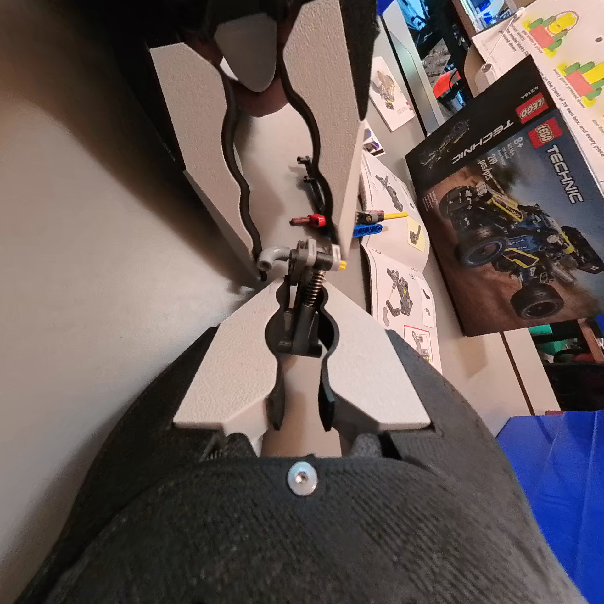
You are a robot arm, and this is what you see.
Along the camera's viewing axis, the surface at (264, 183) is 18.0cm out.
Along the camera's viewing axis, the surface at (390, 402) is 6.8cm out.
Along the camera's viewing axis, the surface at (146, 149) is 13.5cm out.
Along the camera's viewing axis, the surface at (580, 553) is 12.8cm out.
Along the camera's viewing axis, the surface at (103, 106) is 12.7cm out.
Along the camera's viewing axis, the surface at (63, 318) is 9.6cm out.
